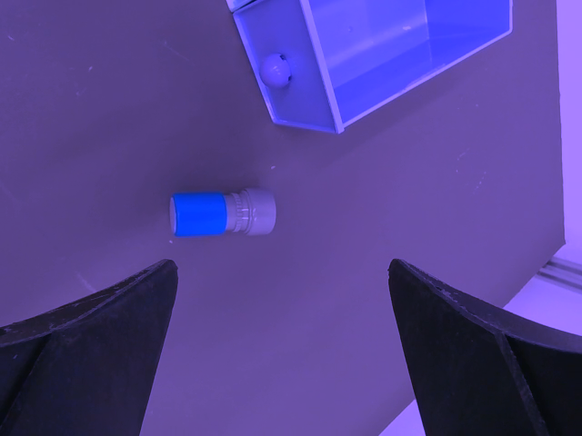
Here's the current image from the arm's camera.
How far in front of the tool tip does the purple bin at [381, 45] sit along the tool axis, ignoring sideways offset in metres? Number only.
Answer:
0.203
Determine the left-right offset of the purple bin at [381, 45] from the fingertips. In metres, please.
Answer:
right 0.075
